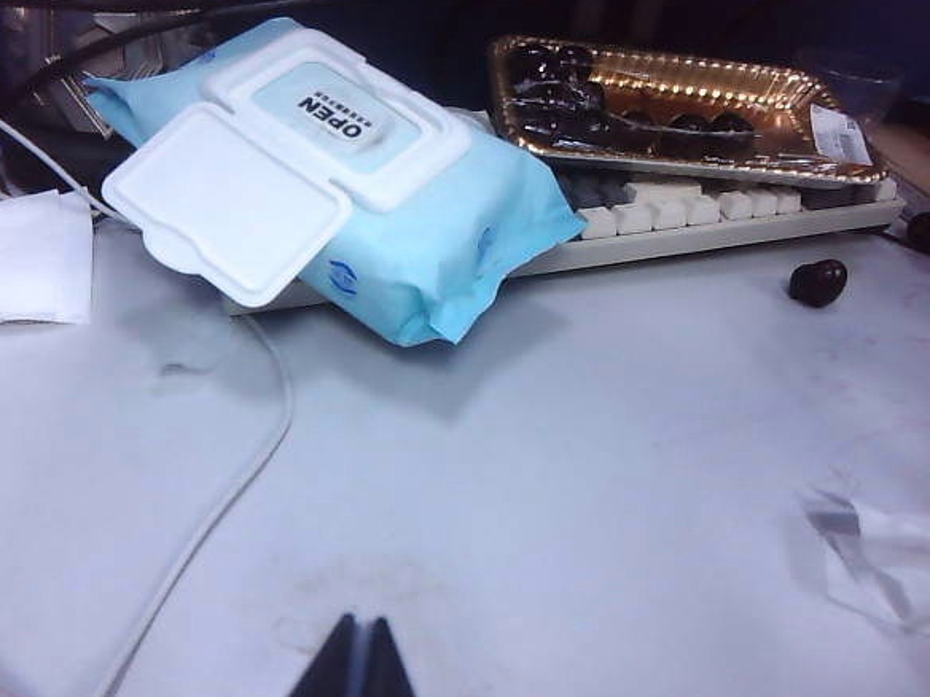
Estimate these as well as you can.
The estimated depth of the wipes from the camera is 0.290 metres.
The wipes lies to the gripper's right.
